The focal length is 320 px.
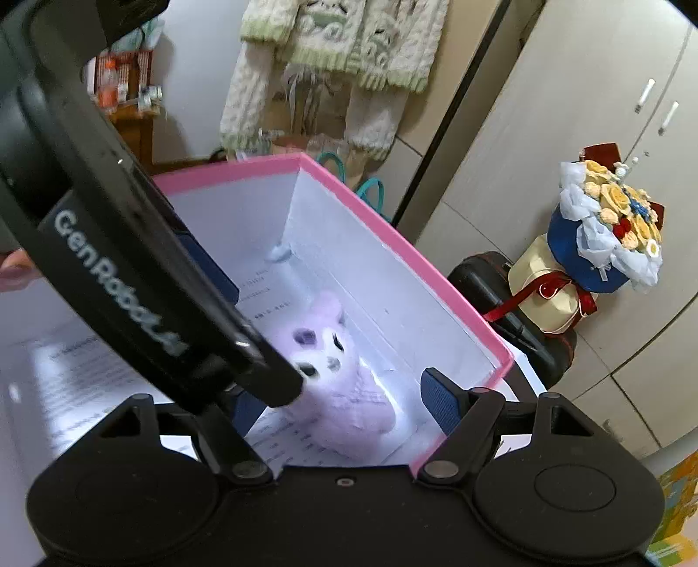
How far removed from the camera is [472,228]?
2.803 feet

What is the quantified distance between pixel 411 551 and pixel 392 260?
176 mm

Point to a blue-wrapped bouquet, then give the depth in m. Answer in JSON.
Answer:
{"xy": [611, 231], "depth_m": 0.380}

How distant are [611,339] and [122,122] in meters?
1.533

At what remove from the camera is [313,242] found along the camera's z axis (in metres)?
0.256

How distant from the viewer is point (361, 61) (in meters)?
0.710

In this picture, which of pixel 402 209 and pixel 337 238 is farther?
pixel 402 209

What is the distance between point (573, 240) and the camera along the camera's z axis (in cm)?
44.8

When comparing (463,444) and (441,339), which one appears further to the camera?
(441,339)

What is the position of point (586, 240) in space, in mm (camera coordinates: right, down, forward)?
(387, -98, 409)

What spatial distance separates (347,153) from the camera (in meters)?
1.012

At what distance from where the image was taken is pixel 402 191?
3.644 feet

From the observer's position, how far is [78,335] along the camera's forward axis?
0.607 feet

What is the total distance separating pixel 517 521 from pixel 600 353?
0.922 meters

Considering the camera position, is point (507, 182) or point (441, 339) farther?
point (507, 182)

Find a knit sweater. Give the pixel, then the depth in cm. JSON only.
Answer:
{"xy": [340, 52], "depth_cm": 65.1}

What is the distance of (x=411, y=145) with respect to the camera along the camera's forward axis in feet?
3.331

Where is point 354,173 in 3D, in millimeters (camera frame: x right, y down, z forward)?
(30, -440, 1057)

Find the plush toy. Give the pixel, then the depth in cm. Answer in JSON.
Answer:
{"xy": [349, 419], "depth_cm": 19.0}

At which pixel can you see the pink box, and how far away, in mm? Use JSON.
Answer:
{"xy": [393, 236], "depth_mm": 196}

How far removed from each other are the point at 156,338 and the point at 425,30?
1013mm
